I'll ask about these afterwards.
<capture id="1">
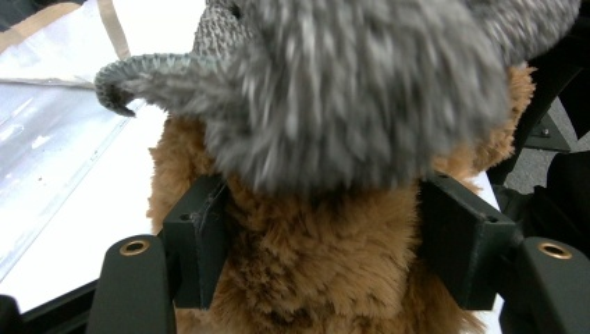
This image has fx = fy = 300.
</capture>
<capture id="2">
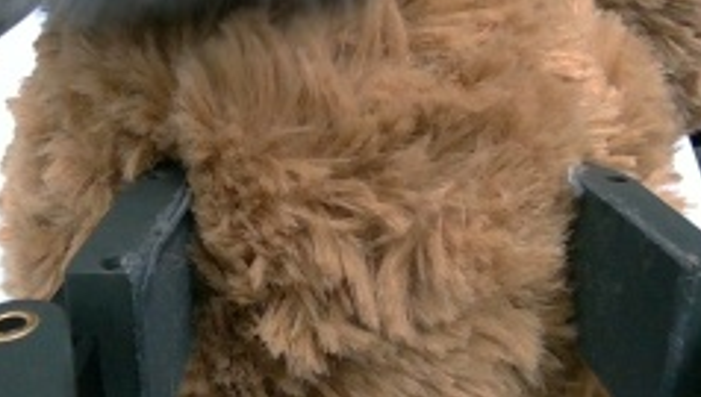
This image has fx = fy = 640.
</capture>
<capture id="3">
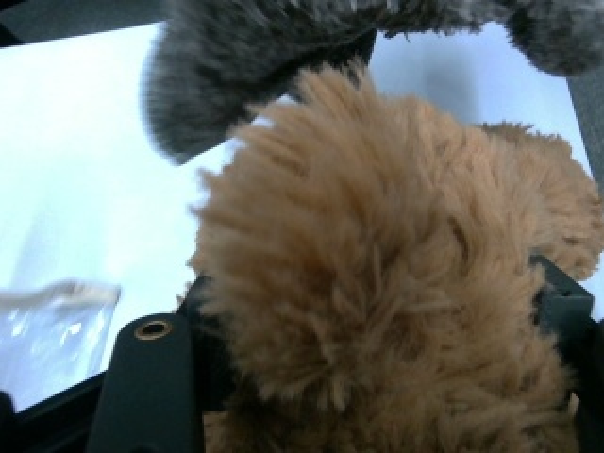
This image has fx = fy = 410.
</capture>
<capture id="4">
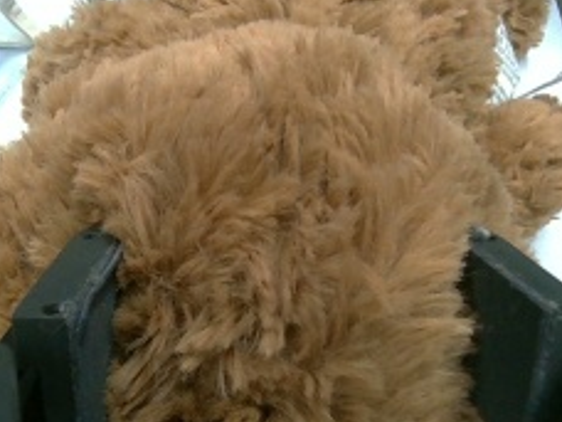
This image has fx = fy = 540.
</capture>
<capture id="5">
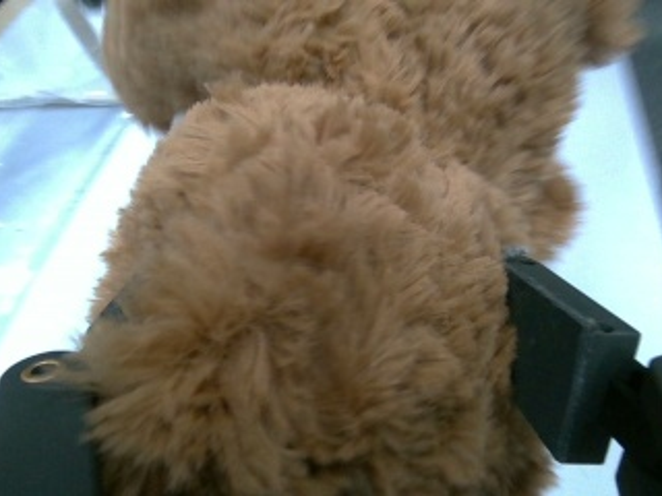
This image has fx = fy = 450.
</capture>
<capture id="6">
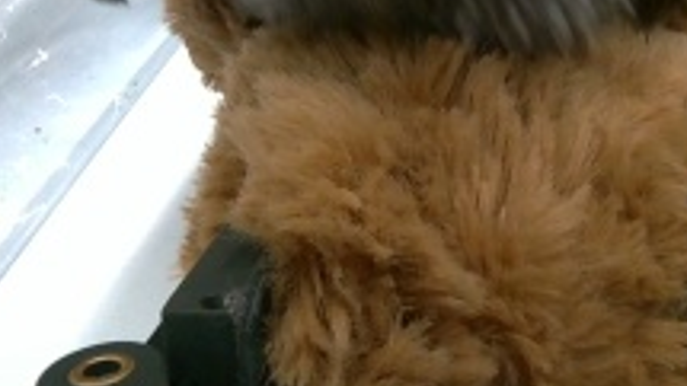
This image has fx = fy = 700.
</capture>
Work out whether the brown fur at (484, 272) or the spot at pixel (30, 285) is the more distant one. spot at pixel (30, 285)
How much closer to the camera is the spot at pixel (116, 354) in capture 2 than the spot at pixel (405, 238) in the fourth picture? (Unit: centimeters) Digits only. 2.4
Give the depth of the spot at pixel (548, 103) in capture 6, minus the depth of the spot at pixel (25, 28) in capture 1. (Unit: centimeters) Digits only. -28.4
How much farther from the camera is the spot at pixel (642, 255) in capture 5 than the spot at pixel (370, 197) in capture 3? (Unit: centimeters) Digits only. 12.6
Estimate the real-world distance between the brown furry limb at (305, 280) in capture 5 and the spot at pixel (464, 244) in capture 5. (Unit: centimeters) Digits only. 3.2
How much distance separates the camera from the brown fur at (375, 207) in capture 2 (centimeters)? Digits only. 8.2
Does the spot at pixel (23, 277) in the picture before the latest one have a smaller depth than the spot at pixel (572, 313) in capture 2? no
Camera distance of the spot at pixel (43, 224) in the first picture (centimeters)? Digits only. 19.8
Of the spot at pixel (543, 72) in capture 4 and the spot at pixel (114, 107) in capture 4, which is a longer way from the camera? spot at pixel (543, 72) in capture 4
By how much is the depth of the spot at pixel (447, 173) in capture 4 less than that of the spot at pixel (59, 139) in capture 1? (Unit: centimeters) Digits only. 15.4
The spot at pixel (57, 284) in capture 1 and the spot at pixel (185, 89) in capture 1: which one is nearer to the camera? spot at pixel (185, 89) in capture 1
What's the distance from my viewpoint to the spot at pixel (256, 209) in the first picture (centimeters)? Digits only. 8.1
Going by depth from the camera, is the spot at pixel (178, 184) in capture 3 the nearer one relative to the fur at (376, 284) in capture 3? no
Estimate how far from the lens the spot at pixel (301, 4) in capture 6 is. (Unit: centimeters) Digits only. 9.8
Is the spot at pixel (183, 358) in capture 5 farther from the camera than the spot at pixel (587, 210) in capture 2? no
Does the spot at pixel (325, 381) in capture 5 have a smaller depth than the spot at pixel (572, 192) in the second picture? yes
